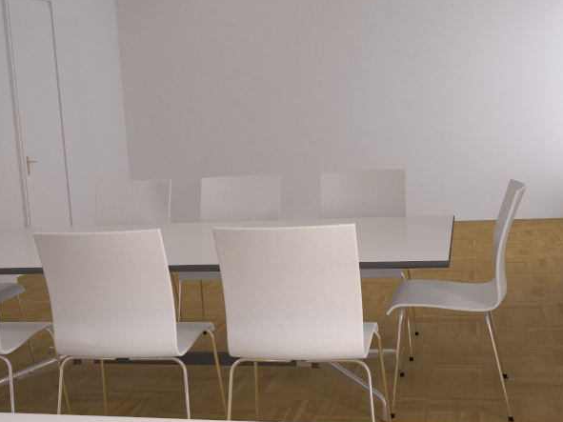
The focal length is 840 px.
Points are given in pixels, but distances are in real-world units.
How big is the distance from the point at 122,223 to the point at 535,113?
5197 mm

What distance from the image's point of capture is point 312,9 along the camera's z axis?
29.5 feet

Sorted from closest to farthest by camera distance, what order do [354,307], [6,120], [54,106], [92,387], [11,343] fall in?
[354,307] → [11,343] → [92,387] → [6,120] → [54,106]

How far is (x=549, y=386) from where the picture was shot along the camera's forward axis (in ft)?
12.4

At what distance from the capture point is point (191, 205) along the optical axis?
9.58m

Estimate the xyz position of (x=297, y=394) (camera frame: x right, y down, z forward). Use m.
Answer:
(0.07, 0.84, 3.85)

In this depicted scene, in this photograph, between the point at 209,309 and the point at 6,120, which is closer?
the point at 209,309

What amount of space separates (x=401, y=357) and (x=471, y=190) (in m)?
4.88

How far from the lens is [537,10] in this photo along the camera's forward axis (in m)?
8.54

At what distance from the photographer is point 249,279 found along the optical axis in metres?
2.83

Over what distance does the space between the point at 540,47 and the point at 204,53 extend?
352 cm

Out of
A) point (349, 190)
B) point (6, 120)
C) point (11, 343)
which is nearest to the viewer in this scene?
point (11, 343)

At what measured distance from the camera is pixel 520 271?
20.6 ft

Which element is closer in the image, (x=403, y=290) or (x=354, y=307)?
(x=354, y=307)

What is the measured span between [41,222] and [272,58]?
3139 mm

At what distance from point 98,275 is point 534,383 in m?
2.08

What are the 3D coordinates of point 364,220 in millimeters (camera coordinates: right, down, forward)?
(411, 48, 4218)

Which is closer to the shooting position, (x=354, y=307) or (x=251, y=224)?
(x=354, y=307)

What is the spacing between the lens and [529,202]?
346 inches

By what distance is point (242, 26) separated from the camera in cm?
919

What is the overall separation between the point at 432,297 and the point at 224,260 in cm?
112

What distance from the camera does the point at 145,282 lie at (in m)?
2.92

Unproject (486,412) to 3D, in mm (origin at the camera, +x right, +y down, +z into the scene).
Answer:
(848, 838, 3510)
